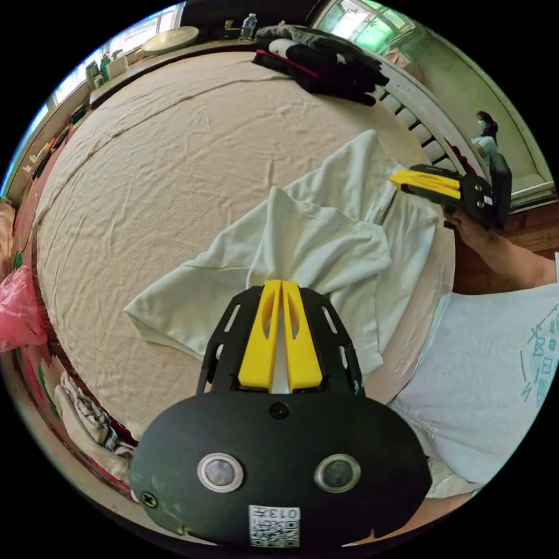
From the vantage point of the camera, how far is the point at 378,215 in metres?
0.24

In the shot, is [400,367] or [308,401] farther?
[400,367]

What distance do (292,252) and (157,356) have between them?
8.36 inches

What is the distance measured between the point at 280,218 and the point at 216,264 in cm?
9.2

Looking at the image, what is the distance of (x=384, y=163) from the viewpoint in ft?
0.89

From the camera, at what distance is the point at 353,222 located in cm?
21.6

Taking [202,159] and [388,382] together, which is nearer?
[202,159]

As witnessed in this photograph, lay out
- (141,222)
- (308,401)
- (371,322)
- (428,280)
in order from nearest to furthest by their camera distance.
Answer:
(308,401) → (141,222) → (371,322) → (428,280)

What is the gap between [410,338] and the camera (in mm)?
260

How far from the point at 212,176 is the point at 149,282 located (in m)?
0.16

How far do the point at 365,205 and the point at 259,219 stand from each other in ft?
0.60

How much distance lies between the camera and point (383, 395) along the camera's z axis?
23.9 centimetres

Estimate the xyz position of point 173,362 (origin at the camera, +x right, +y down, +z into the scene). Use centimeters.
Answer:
(-13.2, 9.5, 15.7)

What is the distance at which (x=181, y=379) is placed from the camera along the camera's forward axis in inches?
6.24

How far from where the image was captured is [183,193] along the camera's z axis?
0.17 metres

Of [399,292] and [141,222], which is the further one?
[399,292]

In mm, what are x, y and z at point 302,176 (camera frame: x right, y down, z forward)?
(30, -159, 213)

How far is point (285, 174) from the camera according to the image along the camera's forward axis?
0.21 meters

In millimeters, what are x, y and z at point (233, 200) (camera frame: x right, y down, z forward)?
(-62, -105, 187)

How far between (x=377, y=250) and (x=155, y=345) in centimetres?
32.4

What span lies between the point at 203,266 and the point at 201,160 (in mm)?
163

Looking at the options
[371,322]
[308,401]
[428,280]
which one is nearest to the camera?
[308,401]

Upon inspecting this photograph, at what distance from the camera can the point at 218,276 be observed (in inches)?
6.49
